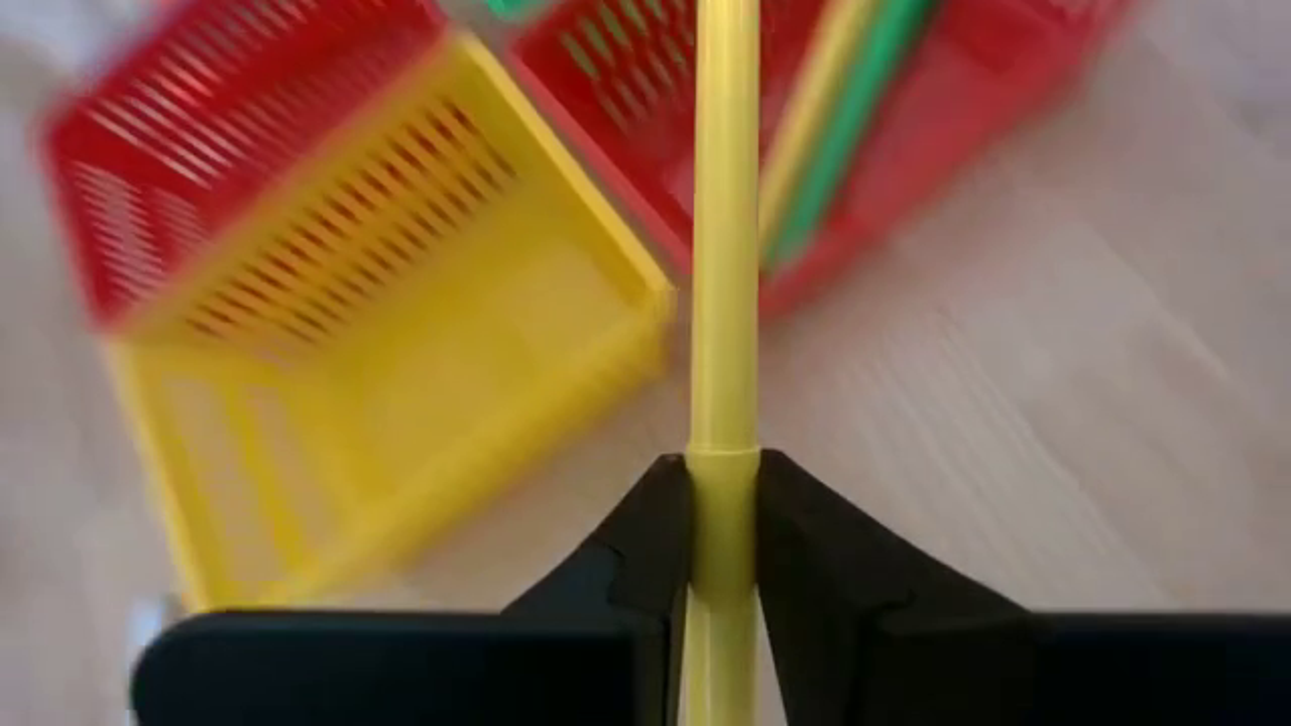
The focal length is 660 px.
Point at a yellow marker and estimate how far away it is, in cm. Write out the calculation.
Location: (725, 303)
Endpoints: (692, 363), (757, 363)
Apparent size = 757 − 692 = 65 px
Physical size ≈ 1.0 cm
Distance = focal length × physical size ÷ apparent size = 660 × 1.0 ÷ 65 = 10.2 cm
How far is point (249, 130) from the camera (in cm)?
28.5
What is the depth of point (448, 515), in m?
0.21
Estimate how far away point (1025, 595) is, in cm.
16.9
